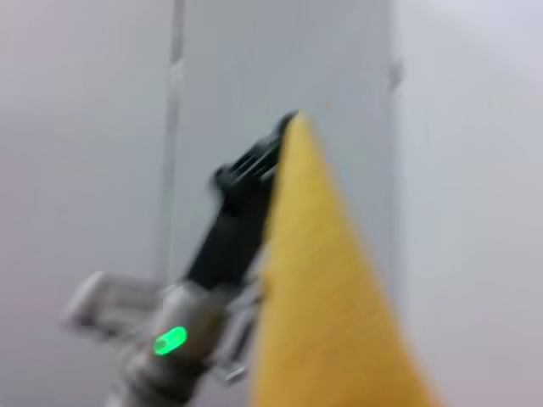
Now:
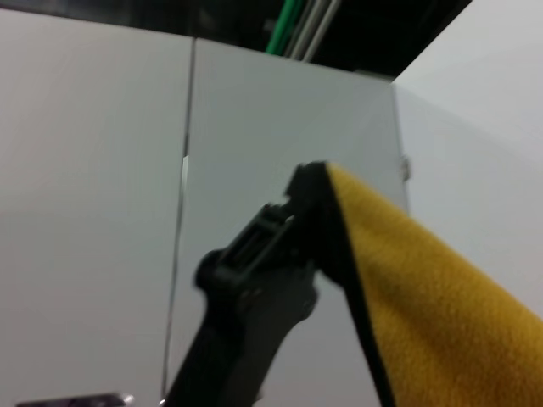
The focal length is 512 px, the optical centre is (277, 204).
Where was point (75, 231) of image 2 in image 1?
[89, 128]
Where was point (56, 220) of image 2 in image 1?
[69, 118]
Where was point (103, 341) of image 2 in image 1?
[123, 229]
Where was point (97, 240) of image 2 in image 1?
[110, 136]
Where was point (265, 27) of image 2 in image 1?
out of view
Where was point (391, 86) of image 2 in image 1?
out of view
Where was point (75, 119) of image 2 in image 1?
[77, 14]
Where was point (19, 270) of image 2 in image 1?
[40, 165]
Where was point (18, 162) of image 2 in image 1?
[27, 60]
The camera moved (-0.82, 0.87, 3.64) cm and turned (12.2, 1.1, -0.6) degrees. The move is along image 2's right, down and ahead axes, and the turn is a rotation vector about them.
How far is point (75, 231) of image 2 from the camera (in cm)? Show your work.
Match in image 1: (89, 128)
Lens distortion: small
Without the rotation = (89, 128) rotated by (-12.2, -1.1, 0.6) degrees = (80, 235)
Disparity in x = 80 − 75 = 5 px, too small to triangulate
Depth by eye ≈ 71.5 cm
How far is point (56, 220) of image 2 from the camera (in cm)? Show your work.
Match in image 1: (69, 118)
Lens distortion: small
Without the rotation = (69, 118) rotated by (-12.2, -1.1, 0.6) degrees = (61, 225)
Disparity in x = 61 − 56 = 5 px, too small to triangulate
Depth by eye ≈ 71.2 cm
